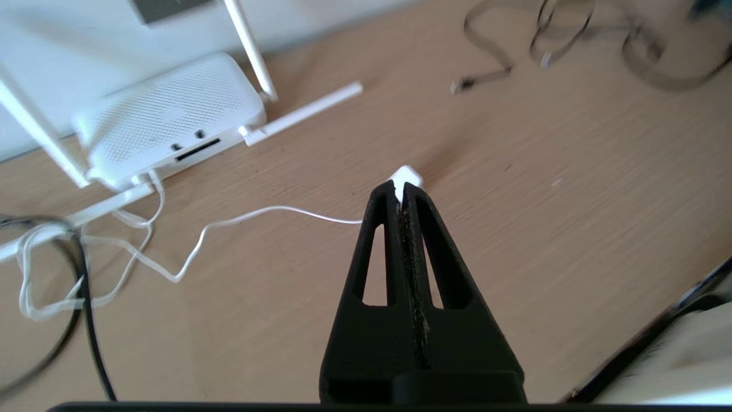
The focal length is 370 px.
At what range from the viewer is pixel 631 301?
0.395 m

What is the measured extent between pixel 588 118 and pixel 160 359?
601mm

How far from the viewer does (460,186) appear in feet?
1.486

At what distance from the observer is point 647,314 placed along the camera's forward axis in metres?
0.390

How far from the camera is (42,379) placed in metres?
0.336

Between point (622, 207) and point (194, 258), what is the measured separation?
0.502 m

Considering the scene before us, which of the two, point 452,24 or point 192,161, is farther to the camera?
point 452,24

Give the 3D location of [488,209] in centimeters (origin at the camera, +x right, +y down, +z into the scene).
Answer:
(14.3, -0.4, 44.0)

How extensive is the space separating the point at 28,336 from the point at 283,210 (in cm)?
26.6

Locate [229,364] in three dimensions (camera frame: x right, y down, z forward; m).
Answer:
(-0.130, 0.144, 0.352)

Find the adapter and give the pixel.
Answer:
(409, 174)

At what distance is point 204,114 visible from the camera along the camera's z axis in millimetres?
446

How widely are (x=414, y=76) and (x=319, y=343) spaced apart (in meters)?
0.388

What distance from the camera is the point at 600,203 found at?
1.486 ft

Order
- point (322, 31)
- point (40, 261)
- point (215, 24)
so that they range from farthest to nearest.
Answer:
point (322, 31)
point (215, 24)
point (40, 261)

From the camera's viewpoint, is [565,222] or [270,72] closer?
[565,222]

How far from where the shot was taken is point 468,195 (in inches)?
17.60

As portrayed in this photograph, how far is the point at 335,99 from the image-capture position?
494mm
